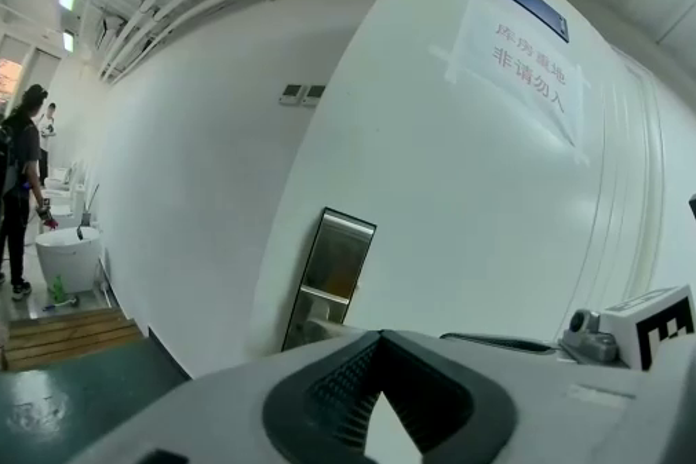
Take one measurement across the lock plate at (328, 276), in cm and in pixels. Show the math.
Actual size ≈ 6.7 cm
Edge pixels: (302, 277), (353, 294)
Size in the image = √((353 − 302)² + (294 − 277)²) = 54 px
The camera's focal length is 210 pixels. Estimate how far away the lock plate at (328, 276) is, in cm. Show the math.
Distance from the camera = focal length × actual size ÷ size in the image = 210 × 6.7 ÷ 54 = 26.1 cm
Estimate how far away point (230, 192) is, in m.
0.735
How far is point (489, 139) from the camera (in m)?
0.269
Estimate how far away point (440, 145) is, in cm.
26.0
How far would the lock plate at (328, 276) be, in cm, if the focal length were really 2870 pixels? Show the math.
Distance from the camera = focal length × actual size ÷ size in the image = 2870 × 6.7 ÷ 54 = 356.1 cm
